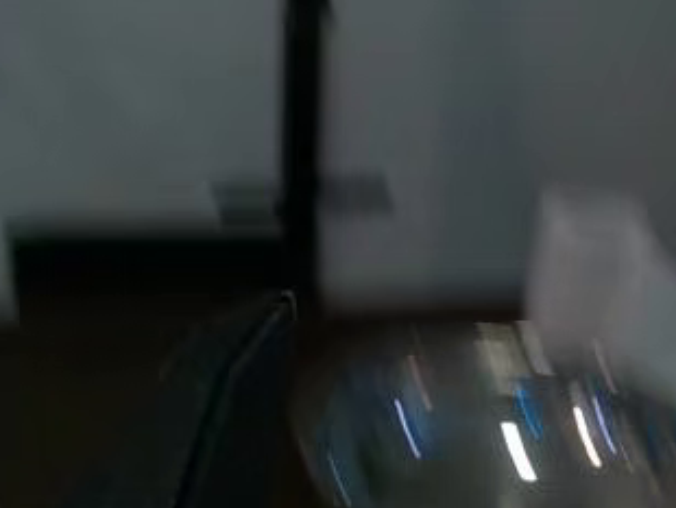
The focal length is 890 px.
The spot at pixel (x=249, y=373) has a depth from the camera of 9.2 centimeters.
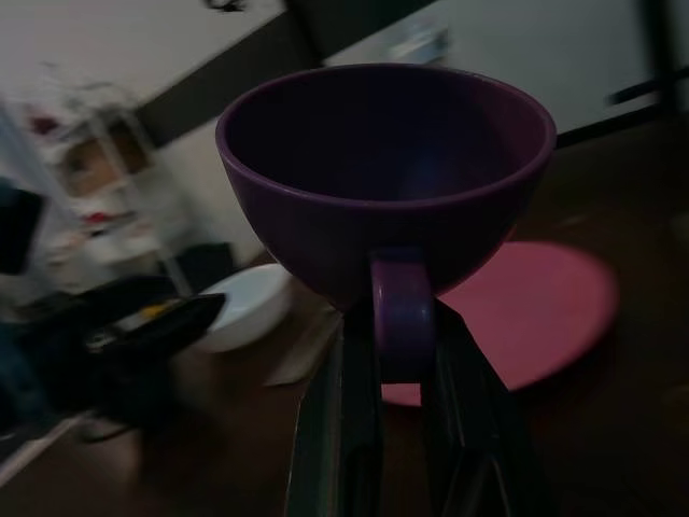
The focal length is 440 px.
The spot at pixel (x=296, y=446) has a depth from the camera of 6.7 centimeters.
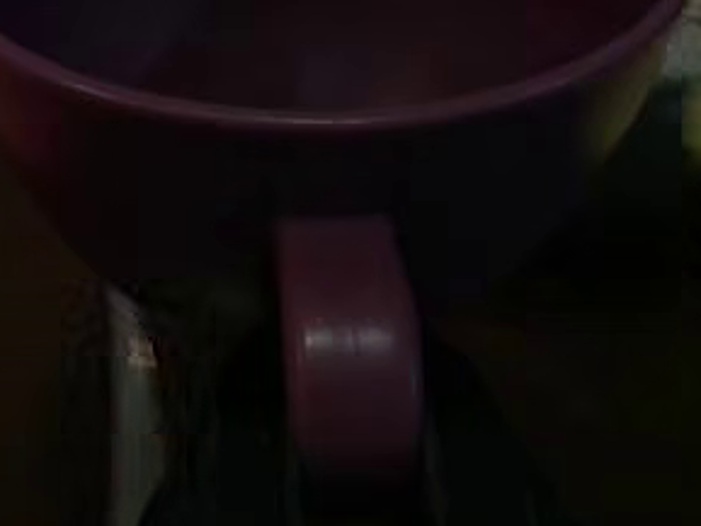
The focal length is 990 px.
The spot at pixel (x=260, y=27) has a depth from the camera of 17.1 centimeters.
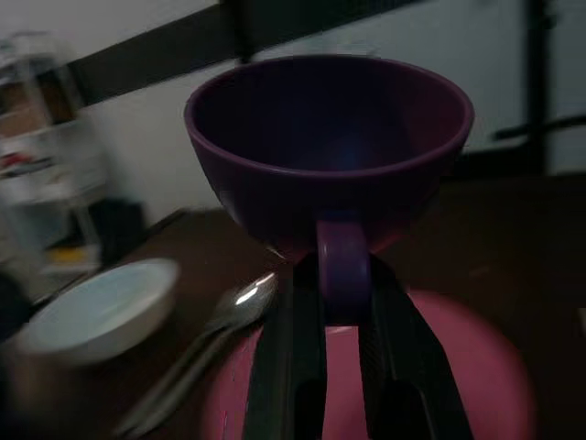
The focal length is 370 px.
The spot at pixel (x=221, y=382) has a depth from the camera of 28.3 centimeters.
